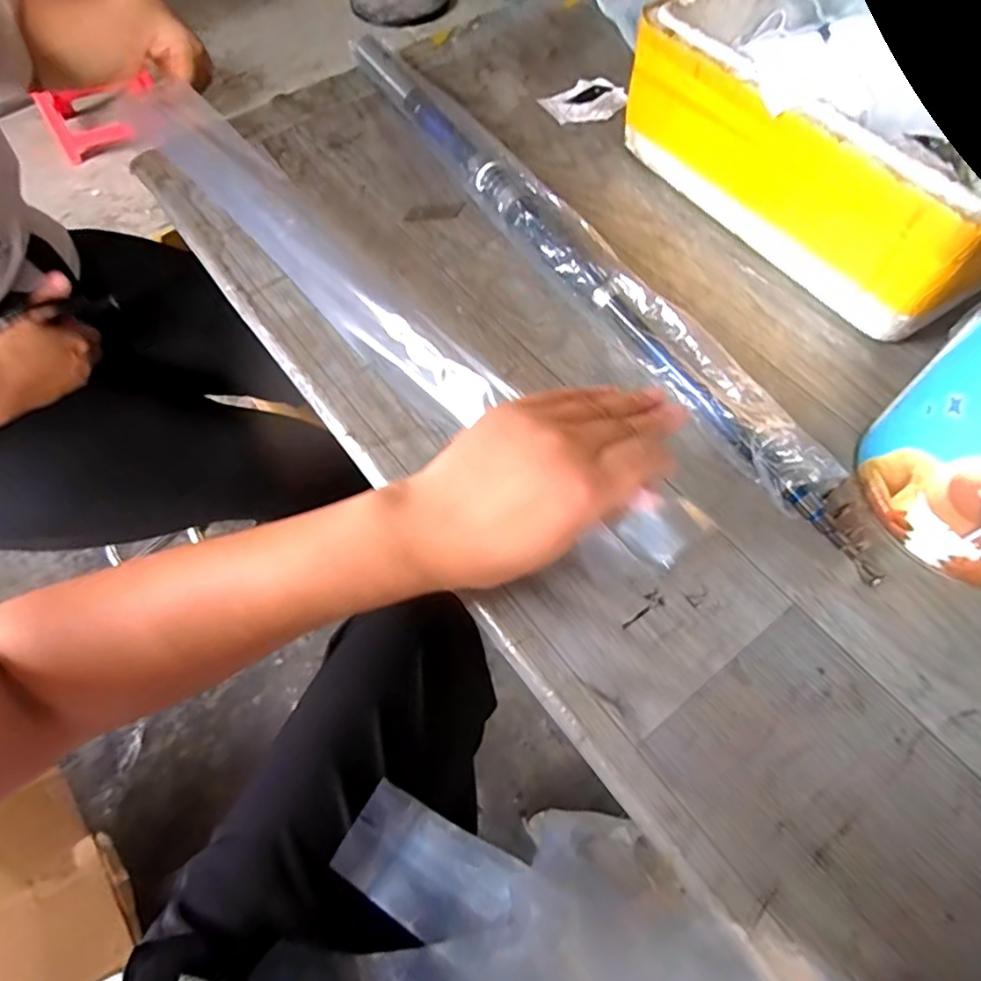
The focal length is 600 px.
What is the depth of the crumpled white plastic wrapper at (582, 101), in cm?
54.9
